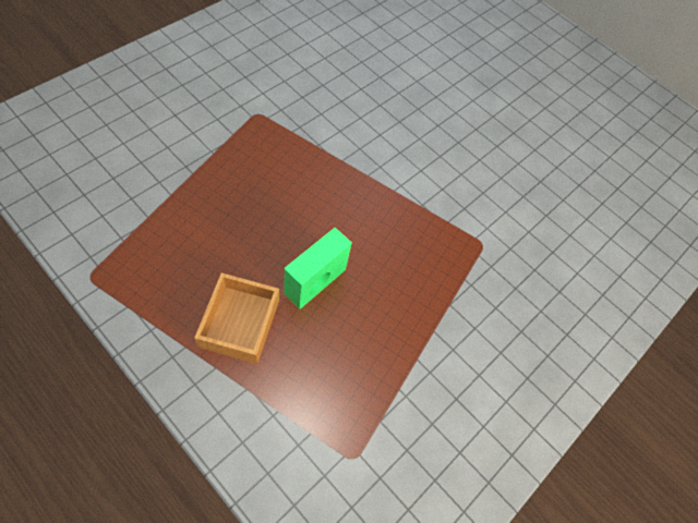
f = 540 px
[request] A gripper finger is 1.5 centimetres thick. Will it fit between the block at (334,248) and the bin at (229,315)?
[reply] Nope
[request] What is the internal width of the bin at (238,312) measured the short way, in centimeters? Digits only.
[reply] 5.4
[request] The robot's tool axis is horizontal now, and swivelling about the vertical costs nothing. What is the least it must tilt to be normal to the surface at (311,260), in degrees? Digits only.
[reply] 90
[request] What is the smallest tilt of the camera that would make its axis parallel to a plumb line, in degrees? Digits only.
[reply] 29
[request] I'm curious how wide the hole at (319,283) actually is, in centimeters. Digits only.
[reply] 3.0
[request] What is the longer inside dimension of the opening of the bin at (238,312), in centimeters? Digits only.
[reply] 6.5
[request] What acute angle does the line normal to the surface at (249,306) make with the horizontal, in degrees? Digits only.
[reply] 90
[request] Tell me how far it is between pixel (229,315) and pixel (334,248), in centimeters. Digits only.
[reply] 12.9
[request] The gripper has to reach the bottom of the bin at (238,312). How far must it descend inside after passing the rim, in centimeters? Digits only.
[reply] 2.4
